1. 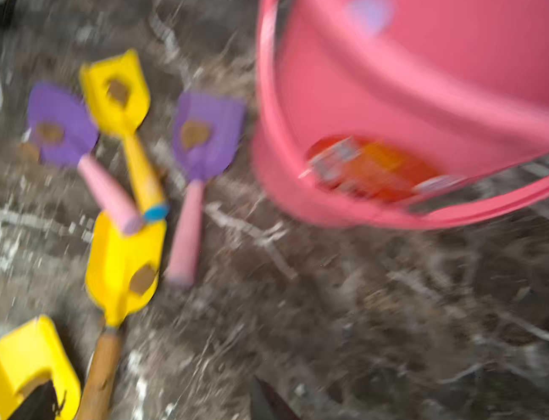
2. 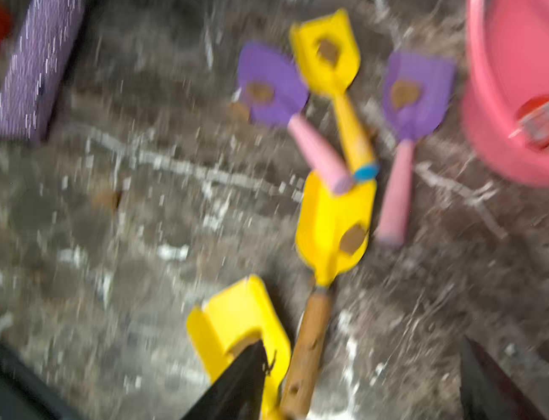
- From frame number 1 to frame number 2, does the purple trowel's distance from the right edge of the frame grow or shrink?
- Shrink
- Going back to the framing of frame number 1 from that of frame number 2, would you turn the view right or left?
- Right
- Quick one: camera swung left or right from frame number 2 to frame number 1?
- Right
